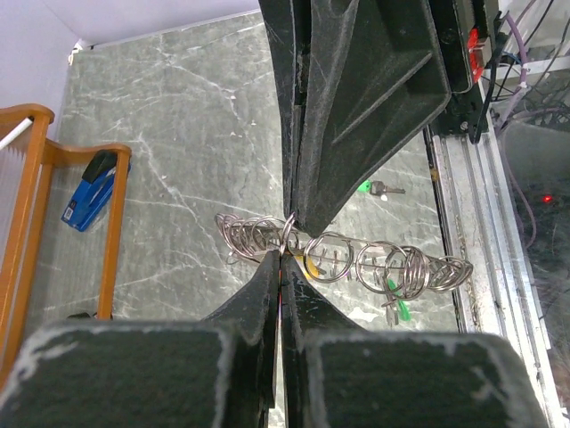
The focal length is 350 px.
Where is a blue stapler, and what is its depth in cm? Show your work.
Pixel: (93, 192)
Opposite edges: (75, 227), (113, 152)
Size in the image = sqrt((113 - 75)^2 + (227 - 152)^2) = 84 px
Physical size: about 14.8 cm
Depth = focal length * physical size / size in the image = 350 * 14.8 / 84 = 61.7 cm
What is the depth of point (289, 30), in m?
0.120
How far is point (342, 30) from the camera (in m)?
0.103
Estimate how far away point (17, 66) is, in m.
0.659
